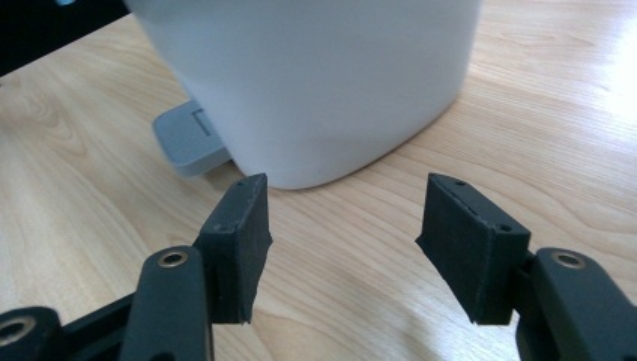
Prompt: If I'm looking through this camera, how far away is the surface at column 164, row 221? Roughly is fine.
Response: Roughly 20 centimetres.

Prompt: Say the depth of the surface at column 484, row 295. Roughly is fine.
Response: Approximately 7 centimetres.

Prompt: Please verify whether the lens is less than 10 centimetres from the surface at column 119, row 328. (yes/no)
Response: Yes.

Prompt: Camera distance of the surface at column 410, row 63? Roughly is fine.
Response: I'd say 17 centimetres.

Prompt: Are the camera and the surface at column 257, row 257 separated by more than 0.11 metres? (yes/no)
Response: No.

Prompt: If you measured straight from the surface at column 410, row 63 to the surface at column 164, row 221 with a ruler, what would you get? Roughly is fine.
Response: 17 centimetres

